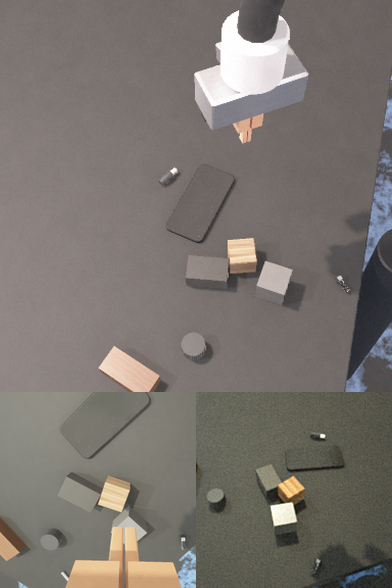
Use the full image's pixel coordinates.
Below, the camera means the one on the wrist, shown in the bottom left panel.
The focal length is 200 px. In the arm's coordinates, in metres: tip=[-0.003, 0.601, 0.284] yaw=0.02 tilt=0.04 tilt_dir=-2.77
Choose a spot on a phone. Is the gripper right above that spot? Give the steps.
Phone: pixel (101, 419)
Going straight down, the gripper lands at: (130, 456)
Offset right in the picture ≈ -0.047 m
Offset up in the picture ≈ 0.061 m
Picture right, in the arm's axes = (cos(yaw), sin(yaw)) = (cos(0.02), sin(0.02)) = (1.000, 0.020)
Picture up, in the arm's axes = (-sin(yaw), cos(yaw)) = (-0.020, 1.000)
Move = offset right * picture right + offset up * picture up = -0.047 * (1.000, 0.020) + 0.061 * (-0.020, 1.000) = (-0.048, 0.060) m
Target = tip + move = (-0.003, 0.601) + (-0.048, 0.060) = (-0.051, 0.661) m
Length of the move = sqrt((-0.048)^2 + 0.060^2) = 0.077 m
Lined up (within 0.02 m)? 0.077 >= 0.02, so no
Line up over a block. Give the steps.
Block: pixel (114, 493)
Going straight down, the gripper lands at: (130, 456)
Offset right in the picture ≈ -0.024 m
Offset up in the picture ≈ -0.055 m
Picture right, in the arm's axes = (cos(yaw), sin(yaw)) = (cos(0.02), sin(0.02)) = (1.000, 0.020)
Picture up, in the arm's axes = (-sin(yaw), cos(yaw)) = (-0.020, 1.000)
Move = offset right * picture right + offset up * picture up = -0.024 * (1.000, 0.020) + (-0.055) * (-0.020, 1.000) = (-0.023, -0.055) m
Target = tip + move = (-0.003, 0.601) + (-0.023, -0.055) = (-0.026, 0.546) m
Length of the move = sqrt((-0.023)^2 + (-0.055)^2) = 0.060 m
Already lined up (within 0.02 m)? 0.060 >= 0.02, so no
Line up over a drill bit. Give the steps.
Drill bit: pixel (65, 575)
Going straight down, the gripper lands at: (130, 456)
Offset right in the picture ≈ -0.138 m
Offset up in the picture ≈ -0.262 m
Picture right, in the arm's axes = (cos(yaw), sin(yaw)) = (cos(0.02), sin(0.02)) = (1.000, 0.020)
Picture up, in the arm's axes = (-sin(yaw), cos(yaw)) = (-0.020, 1.000)
Move = offset right * picture right + offset up * picture up = -0.138 * (1.000, 0.020) + (-0.262) * (-0.020, 1.000) = (-0.133, -0.265) m
Target = tip + move = (-0.003, 0.601) + (-0.133, -0.265) = (-0.136, 0.336) m
Length of the move = sqrt((-0.133)^2 + (-0.265)^2) = 0.297 m
Already lined up (within 0.02 m)? 0.297 >= 0.02, so no
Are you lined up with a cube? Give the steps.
Cube: pixel (130, 521)
Going straight down, the gripper lands at: (130, 456)
Offset right in the picture ≈ 0.003 m
Offset up in the picture ≈ -0.103 m
Picture right, in the arm's axes = (cos(yaw), sin(yaw)) = (cos(0.02), sin(0.02)) = (1.000, 0.020)
Picture up, in the arm's axes = (-sin(yaw), cos(yaw)) = (-0.020, 1.000)
Move = offset right * picture right + offset up * picture up = 0.003 * (1.000, 0.020) + (-0.103) * (-0.020, 1.000) = (0.005, -0.103) m
Target = tip + move = (-0.003, 0.601) + (0.005, -0.103) = (0.002, 0.498) m
Length of the move = sqrt(0.005^2 + (-0.103)^2) = 0.103 m
Lined up (within 0.02 m)? 0.103 >= 0.02, so no
